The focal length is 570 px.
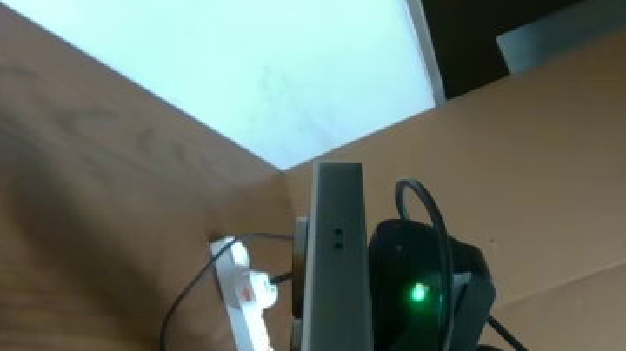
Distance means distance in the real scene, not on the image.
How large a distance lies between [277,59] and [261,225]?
0.334 metres

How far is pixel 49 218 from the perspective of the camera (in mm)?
504

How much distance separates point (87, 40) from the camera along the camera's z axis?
0.649 meters

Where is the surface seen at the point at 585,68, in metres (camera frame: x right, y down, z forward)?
(0.505, -0.198, 1.019)

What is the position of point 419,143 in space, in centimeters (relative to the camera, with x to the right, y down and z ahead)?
(21.0, -6.3, 109.9)

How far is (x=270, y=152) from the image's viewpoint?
1137 millimetres

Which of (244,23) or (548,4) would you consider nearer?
(244,23)

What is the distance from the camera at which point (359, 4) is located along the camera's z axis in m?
0.737

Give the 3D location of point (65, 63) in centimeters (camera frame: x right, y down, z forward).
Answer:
(-26.4, -12.0, 62.2)

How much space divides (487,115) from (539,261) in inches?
11.37

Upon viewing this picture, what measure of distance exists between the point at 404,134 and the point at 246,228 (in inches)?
14.95

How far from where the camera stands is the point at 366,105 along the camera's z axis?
1.049 metres

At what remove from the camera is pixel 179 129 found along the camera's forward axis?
0.839 m

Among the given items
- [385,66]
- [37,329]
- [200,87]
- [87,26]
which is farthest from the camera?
[385,66]

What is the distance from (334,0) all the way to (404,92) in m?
0.367

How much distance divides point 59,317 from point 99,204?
14.2 centimetres

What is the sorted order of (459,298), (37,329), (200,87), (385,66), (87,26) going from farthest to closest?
(385,66) > (200,87) > (87,26) > (37,329) > (459,298)

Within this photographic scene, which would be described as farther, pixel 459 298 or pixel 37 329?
pixel 37 329

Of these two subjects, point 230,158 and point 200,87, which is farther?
point 230,158

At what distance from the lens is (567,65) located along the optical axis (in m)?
1.032

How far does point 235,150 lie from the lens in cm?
104.0

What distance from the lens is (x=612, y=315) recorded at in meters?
0.917

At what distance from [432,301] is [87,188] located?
0.411 metres
